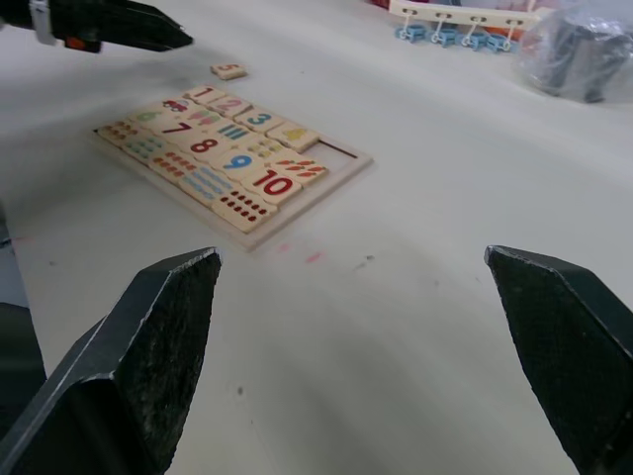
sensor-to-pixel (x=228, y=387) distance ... 0.161m
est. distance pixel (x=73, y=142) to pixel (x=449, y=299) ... 0.301m
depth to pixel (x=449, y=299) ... 0.196m
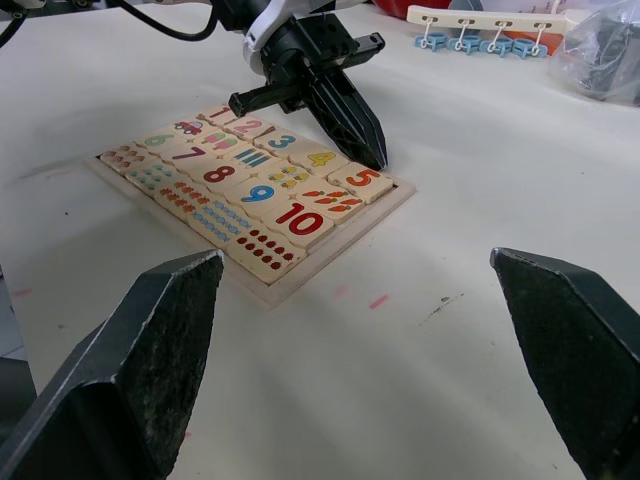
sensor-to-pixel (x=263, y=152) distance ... 0.280m
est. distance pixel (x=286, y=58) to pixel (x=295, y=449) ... 0.218m
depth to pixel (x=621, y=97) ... 0.336m
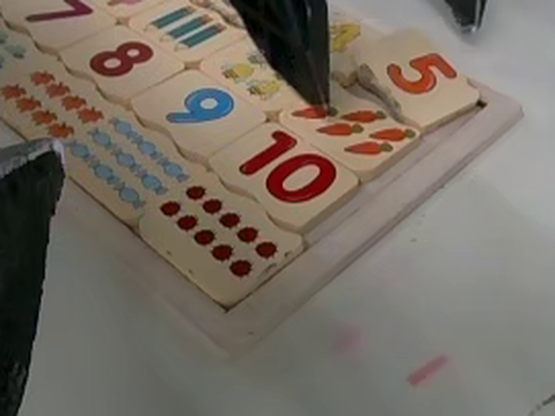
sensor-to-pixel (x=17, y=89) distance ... 0.243m
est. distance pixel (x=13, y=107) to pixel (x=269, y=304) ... 0.104m
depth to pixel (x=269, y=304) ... 0.194m
